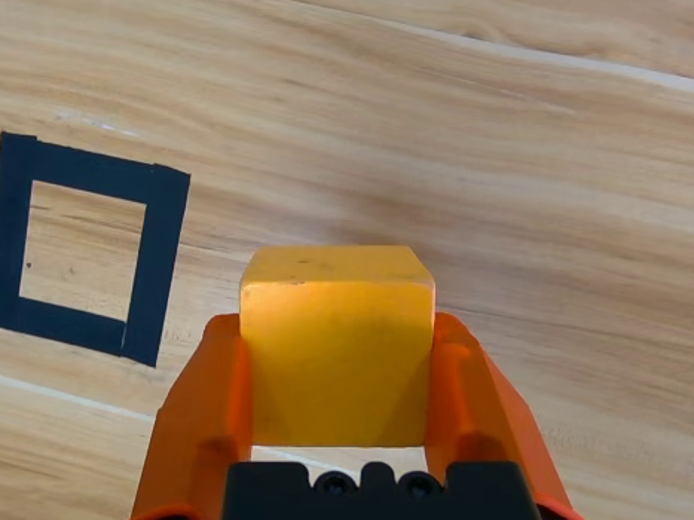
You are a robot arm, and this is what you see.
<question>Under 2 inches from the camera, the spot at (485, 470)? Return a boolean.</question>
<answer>false</answer>
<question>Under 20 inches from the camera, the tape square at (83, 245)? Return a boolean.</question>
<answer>true</answer>
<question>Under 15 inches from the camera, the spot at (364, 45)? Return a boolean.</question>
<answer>true</answer>
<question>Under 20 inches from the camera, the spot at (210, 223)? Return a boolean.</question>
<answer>true</answer>
